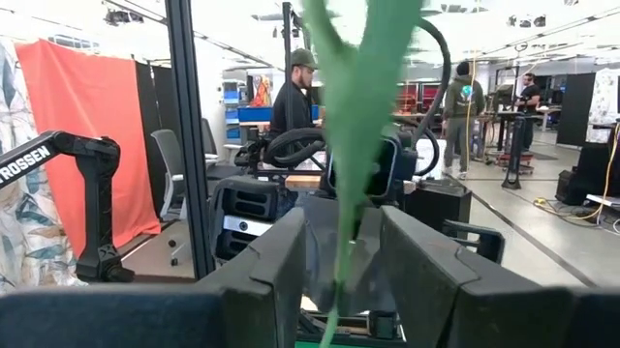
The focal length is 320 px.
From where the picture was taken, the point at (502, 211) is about 350.0 centimeters away.
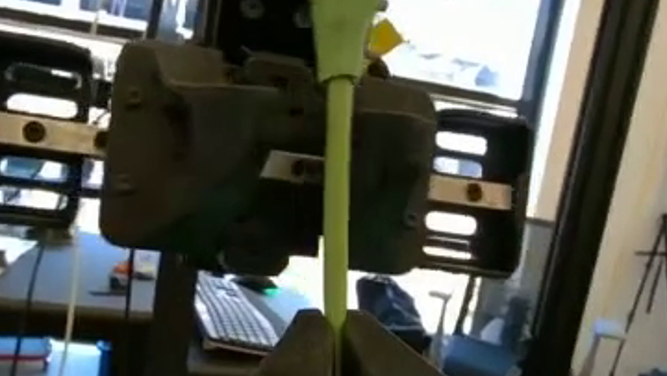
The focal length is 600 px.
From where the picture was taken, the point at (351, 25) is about 10.5 centimeters away.
